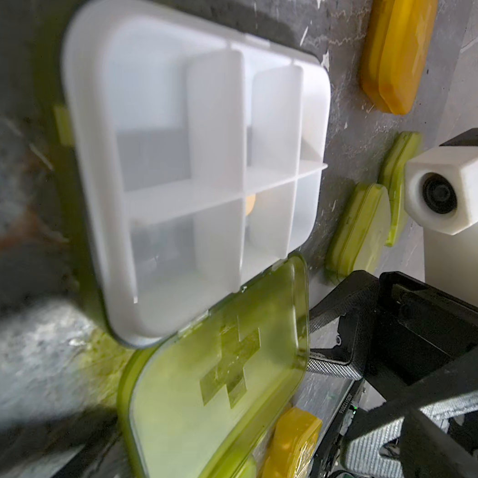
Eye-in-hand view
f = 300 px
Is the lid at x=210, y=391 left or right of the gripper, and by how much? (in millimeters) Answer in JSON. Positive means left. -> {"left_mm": 22}
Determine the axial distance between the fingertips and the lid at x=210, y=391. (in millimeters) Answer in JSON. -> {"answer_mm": 18}
